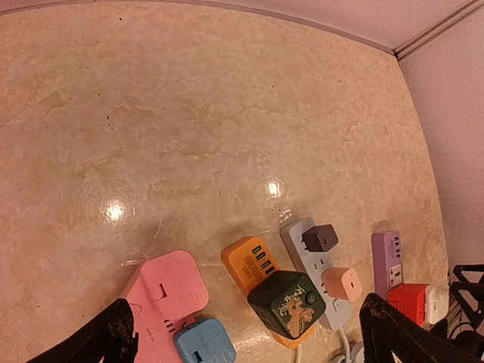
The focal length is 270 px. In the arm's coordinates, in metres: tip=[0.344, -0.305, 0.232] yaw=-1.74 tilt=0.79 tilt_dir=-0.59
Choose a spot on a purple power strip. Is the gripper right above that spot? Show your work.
Purple power strip: at (386, 242)
Going straight down, the gripper lands at: (178, 275)
Offset right in the image ≈ 0.333 m
Offset up in the image ≈ 0.022 m
Image right, in the arm's axes = (cos(yaw), sin(yaw)) = (cos(-1.74), sin(-1.74)) = (-0.168, -0.986)
Image up, in the arm's axes = (-sin(yaw), cos(yaw)) = (0.986, -0.168)
Move = offset right * image right + offset up * image up = 0.333 * (-0.168, -0.986) + 0.022 * (0.986, -0.168) = (-0.034, -0.332) m
Target = tip + move = (0.344, -0.305) + (-0.034, -0.332) = (0.310, -0.637) m
Length of the move = sqrt((-0.034)^2 + (-0.332)^2) = 0.334 m
Lined up (within 0.02 m)? 0.334 >= 0.02, so no
